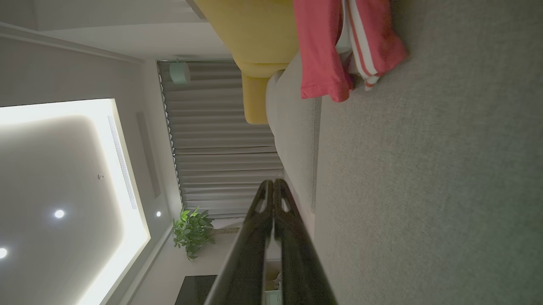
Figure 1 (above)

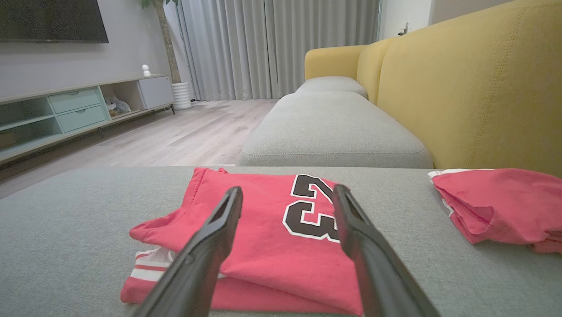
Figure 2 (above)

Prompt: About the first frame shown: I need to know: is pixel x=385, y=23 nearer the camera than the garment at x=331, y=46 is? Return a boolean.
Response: true

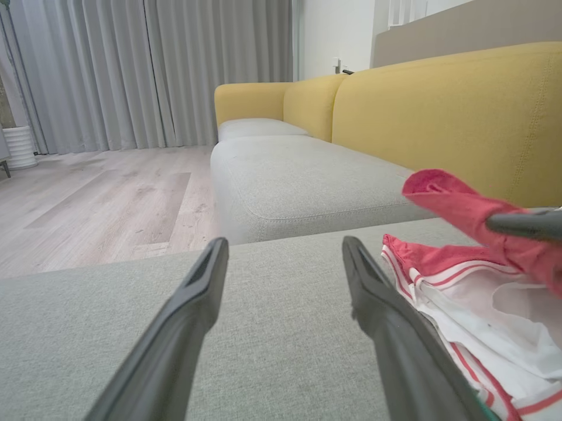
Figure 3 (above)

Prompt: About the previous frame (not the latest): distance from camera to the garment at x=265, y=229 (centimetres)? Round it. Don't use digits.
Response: twenty-one centimetres

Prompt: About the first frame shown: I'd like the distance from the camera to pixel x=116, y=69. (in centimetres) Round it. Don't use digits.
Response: two hundred sixty-eight centimetres

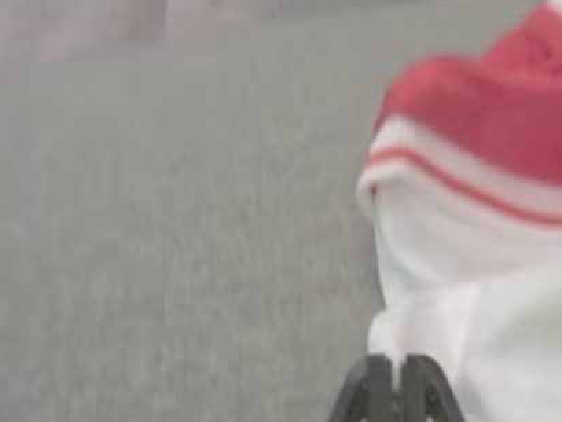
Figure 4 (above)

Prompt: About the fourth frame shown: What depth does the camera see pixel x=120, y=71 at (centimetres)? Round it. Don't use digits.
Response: twenty-eight centimetres

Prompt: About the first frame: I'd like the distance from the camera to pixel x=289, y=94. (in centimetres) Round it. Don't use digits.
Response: seventy-five centimetres

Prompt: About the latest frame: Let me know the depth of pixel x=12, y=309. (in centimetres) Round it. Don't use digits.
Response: seventeen centimetres

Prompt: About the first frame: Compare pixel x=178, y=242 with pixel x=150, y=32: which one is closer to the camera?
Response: pixel x=150, y=32

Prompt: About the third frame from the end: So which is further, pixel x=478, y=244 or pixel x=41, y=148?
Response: pixel x=41, y=148

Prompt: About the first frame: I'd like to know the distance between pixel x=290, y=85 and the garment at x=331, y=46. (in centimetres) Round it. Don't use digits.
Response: sixty-three centimetres

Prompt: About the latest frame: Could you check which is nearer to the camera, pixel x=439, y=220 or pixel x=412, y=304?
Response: pixel x=412, y=304

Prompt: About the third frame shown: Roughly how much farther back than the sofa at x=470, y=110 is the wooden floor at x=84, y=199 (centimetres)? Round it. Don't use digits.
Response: one hundred centimetres

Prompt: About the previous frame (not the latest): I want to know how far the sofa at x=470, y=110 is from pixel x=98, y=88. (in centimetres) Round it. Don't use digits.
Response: three hundred fifty-four centimetres

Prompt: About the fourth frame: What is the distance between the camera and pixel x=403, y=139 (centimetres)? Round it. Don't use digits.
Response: fourteen centimetres

